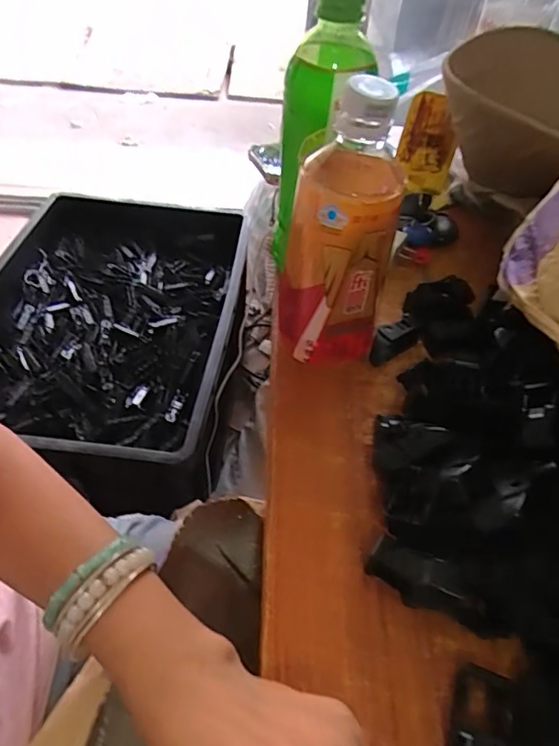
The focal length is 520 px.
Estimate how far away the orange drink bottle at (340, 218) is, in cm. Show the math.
Edge pixels: (370, 75), (317, 361)
Actual size ≈ 19.0 cm
Apparent size = √((370 - 317)² + (361 - 75)²) = 291 px
Distance from the camera = focal length × actual size / apparent size = 520 × 19.0 / 291 = 34.0 cm
